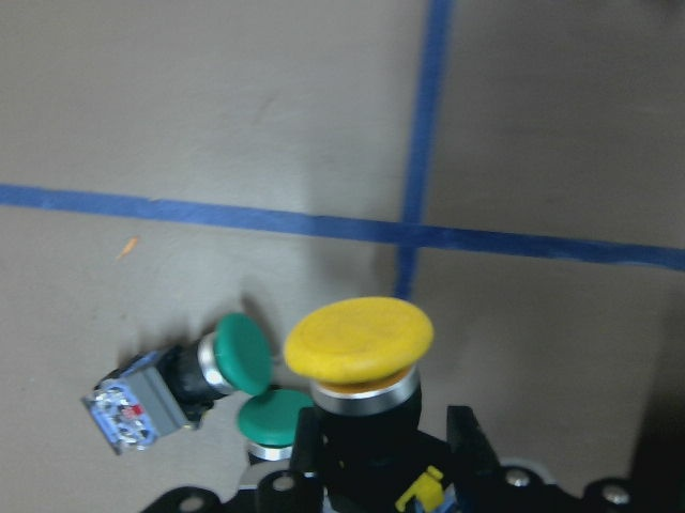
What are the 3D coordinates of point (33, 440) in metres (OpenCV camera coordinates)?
(-0.163, 0.096, 0.259)

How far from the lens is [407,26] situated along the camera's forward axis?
0.683 feet

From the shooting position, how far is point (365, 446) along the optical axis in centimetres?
13.2

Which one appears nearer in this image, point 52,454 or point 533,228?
point 533,228

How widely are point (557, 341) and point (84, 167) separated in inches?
9.23

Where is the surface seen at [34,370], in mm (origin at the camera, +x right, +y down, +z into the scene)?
(-157, 57, 251)

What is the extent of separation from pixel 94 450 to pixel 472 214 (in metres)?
0.226

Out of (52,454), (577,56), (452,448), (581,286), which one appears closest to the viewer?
(452,448)

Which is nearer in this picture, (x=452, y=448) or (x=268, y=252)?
(x=452, y=448)

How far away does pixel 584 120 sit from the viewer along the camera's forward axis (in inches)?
8.37

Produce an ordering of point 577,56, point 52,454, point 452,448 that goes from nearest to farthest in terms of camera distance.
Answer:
point 452,448 → point 577,56 → point 52,454

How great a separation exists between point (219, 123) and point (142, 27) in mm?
51

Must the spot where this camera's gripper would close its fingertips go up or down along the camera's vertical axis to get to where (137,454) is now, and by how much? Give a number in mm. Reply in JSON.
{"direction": "down", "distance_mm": 45}

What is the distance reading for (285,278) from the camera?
0.235m

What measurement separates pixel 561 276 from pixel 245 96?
0.163m

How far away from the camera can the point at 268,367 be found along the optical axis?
9.05 inches

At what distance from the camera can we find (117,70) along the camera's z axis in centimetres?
21.8

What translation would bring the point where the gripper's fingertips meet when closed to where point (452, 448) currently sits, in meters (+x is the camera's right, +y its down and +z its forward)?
(0.016, -0.007, -0.029)

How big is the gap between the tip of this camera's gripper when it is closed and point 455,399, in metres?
0.093

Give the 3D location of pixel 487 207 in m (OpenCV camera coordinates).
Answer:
(0.064, -0.023, 0.223)

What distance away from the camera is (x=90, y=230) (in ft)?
0.768

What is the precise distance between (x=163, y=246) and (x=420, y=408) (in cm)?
14.8

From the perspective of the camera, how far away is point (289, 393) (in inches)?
9.38

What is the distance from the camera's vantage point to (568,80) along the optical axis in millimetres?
210

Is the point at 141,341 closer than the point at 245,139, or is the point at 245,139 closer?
the point at 245,139

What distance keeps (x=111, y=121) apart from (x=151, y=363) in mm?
110

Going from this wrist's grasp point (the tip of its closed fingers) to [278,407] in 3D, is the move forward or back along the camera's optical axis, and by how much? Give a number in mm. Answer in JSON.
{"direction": "forward", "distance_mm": 69}
